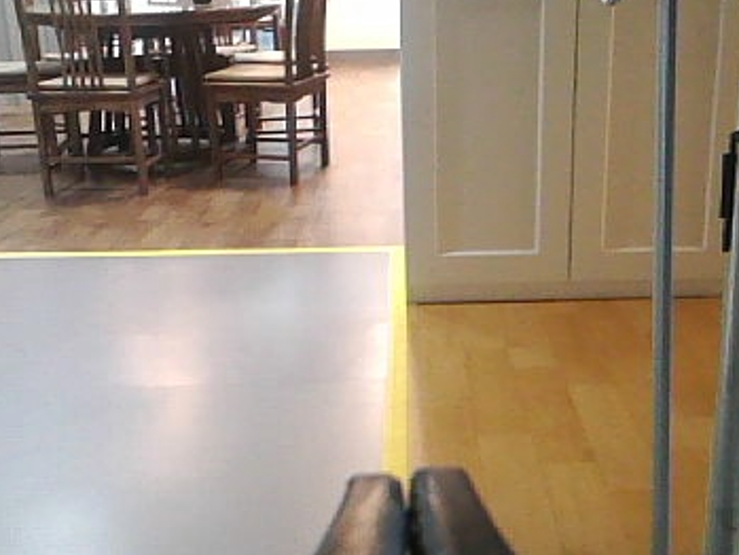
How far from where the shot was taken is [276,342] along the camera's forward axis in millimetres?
2773

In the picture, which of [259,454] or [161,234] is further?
[161,234]

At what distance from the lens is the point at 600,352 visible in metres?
2.689

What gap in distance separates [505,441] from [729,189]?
4.526 ft

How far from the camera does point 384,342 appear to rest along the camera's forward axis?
8.974ft

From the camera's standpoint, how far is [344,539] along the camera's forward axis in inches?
3.90

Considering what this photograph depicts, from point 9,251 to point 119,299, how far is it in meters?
0.781

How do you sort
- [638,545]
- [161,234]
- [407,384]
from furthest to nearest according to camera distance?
[161,234] > [407,384] > [638,545]

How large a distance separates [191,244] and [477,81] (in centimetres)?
125.1

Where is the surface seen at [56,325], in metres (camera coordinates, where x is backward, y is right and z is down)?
(-2.957, -0.874, 0.133)

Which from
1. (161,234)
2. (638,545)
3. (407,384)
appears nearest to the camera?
(638,545)

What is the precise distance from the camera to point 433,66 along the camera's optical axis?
2.981 metres

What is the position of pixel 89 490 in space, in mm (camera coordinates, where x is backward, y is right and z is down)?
(-2068, -546, 416)

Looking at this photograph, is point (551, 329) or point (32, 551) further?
point (551, 329)

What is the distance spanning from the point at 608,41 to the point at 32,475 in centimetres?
187.0

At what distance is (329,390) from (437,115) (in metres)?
0.977

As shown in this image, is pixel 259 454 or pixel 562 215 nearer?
pixel 259 454

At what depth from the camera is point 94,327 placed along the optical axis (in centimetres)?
293.9

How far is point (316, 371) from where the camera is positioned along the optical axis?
2579mm

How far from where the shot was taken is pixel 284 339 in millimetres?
2770

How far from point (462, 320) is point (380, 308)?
0.243 m

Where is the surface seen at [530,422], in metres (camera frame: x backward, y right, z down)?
(-2.343, 0.361, 0.327)

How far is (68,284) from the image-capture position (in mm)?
3315
